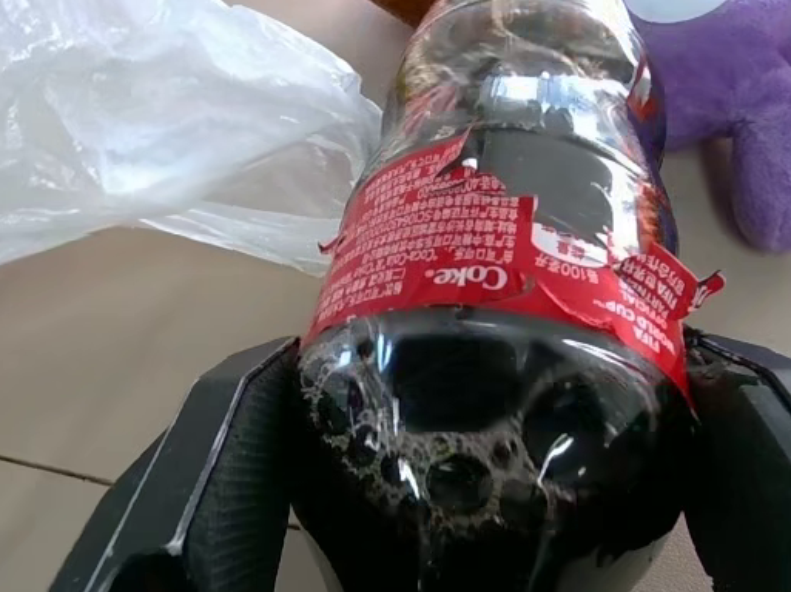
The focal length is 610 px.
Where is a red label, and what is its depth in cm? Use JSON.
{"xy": [427, 238], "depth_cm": 8.1}
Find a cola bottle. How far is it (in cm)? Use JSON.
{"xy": [494, 446], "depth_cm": 6.8}
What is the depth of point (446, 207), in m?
0.08
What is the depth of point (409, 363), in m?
0.07
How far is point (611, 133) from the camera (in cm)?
10.2
